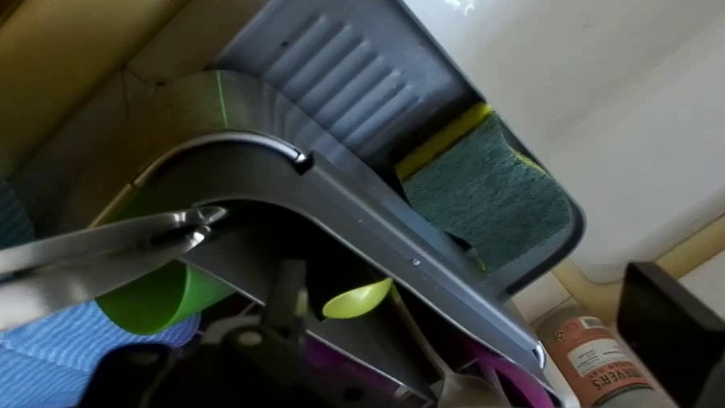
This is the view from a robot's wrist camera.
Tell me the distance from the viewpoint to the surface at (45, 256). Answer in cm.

Roughly 17.1 cm.

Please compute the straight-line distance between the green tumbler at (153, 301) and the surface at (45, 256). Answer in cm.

Roughly 10.9 cm.

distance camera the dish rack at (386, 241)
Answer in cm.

Roughly 28.8 cm.

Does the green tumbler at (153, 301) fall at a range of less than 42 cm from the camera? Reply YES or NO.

YES.

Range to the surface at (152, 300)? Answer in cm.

Roughly 27.6 cm.

